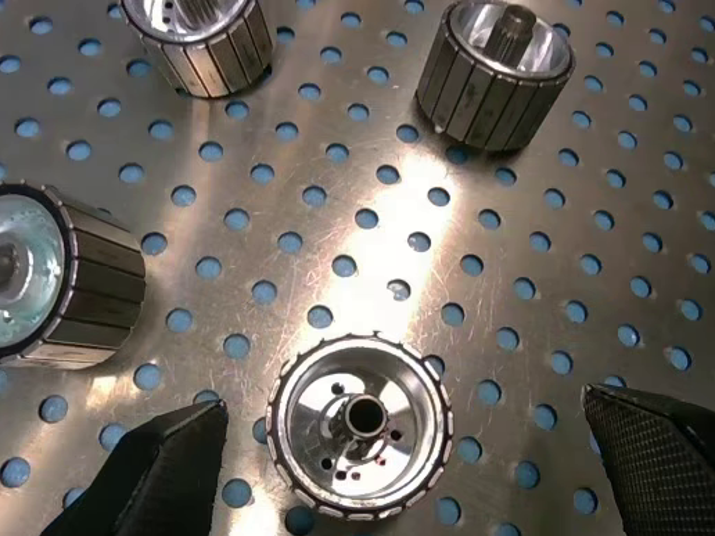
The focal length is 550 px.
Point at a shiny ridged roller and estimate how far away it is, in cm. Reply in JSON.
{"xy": [208, 47], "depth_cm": 14.5}
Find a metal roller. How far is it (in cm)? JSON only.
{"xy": [498, 69], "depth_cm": 13.6}
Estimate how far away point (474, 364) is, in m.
0.136
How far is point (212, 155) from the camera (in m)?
0.153
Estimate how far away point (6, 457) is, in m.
0.123
